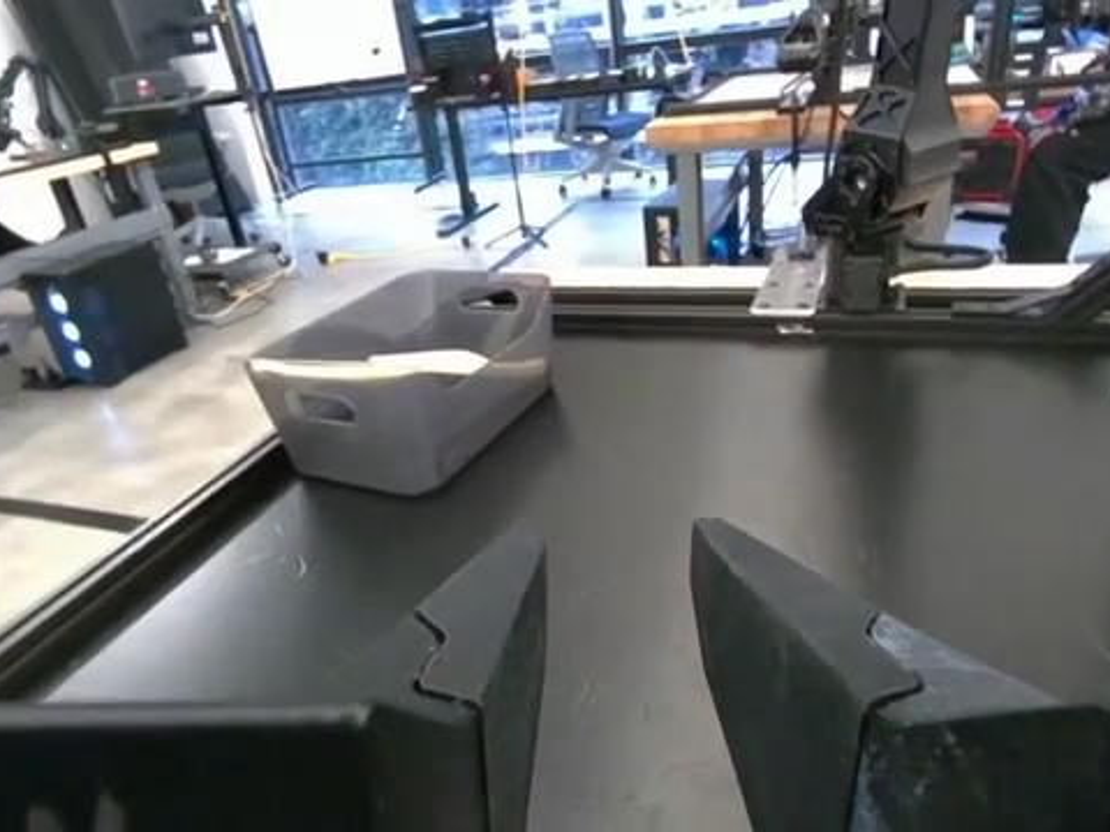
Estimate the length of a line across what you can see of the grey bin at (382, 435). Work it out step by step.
Actual span ≈ 20.6 cm
Opposite edges: (286, 450), (550, 315)
Span in pixels = √((550 − 286)² + (450 − 315)²) = 297 px
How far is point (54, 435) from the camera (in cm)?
272.3
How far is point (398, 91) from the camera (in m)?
4.460
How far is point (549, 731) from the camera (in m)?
0.297
